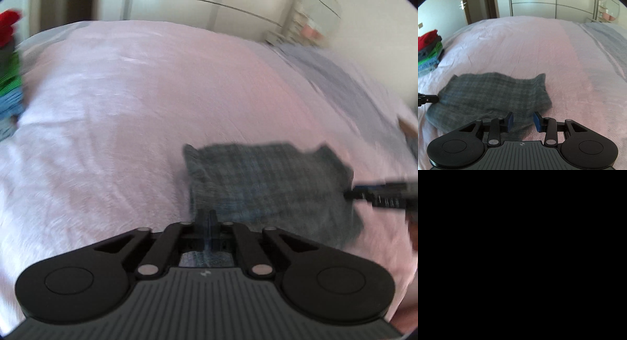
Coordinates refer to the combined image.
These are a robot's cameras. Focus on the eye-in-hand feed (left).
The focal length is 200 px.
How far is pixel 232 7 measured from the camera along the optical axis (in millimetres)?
1440

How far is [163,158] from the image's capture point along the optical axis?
234 millimetres

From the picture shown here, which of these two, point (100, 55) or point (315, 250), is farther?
point (100, 55)

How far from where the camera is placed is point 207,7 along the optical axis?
139.7 centimetres

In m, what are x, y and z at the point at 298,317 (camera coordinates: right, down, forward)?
(0.025, 0.040, 0.037)

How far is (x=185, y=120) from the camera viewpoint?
1.005 feet

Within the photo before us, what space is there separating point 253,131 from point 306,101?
1.128 ft

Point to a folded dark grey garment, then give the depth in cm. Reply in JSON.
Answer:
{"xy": [271, 183], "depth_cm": 22.0}

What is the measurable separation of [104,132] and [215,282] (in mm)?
255

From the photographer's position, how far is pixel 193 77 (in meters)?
0.430

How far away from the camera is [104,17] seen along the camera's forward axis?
3.916 ft

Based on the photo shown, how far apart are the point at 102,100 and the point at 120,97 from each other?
0.036m

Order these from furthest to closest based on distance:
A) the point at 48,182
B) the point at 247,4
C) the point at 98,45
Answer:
the point at 247,4 > the point at 98,45 > the point at 48,182

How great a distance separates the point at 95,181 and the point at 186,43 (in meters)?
0.656

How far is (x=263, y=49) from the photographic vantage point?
2.885ft

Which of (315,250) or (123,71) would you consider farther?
(123,71)

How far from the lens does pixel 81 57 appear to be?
0.400 metres

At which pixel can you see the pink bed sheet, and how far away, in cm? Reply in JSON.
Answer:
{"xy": [130, 118], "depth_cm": 27.9}

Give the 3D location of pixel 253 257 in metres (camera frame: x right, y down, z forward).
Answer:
(0.018, 0.034, 0.068)
